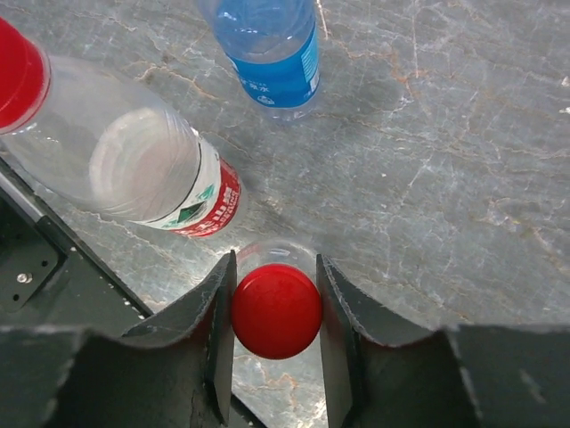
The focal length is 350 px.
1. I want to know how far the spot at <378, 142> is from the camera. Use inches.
11.7 in.
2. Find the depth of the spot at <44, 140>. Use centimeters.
11.2 cm.
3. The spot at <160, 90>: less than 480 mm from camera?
Yes.
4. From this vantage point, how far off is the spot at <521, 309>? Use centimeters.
26.1 cm.
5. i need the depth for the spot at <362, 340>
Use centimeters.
6.4 cm.
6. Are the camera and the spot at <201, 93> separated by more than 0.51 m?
No.
